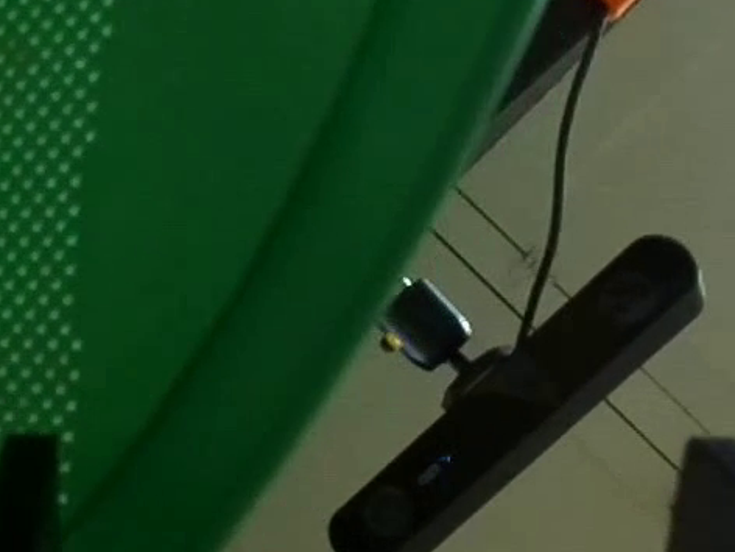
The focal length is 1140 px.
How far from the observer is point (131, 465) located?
0.16m

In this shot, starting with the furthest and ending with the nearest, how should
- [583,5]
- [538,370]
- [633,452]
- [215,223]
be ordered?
1. [633,452]
2. [583,5]
3. [538,370]
4. [215,223]

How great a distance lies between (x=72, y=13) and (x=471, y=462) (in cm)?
30.3

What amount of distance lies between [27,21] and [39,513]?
0.08 metres

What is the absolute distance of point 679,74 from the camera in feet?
3.90

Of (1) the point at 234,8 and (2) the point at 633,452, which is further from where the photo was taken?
(2) the point at 633,452

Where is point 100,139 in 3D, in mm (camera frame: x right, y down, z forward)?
(-41, -21, 172)

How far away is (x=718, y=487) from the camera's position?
15.9 centimetres

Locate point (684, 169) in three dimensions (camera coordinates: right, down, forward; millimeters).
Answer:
(294, -100, 1183)

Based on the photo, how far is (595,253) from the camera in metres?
1.17

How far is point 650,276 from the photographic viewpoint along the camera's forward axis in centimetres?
44.5

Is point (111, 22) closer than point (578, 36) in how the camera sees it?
Yes

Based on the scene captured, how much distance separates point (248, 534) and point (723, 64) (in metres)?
0.65

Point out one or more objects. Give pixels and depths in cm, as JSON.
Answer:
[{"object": "black bar", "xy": [517, 406], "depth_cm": 44.6}]

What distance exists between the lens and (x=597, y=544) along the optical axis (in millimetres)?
1154

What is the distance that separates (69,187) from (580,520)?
104.4 centimetres

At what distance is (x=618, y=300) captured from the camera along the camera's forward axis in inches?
17.59

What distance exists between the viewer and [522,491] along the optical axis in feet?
3.81
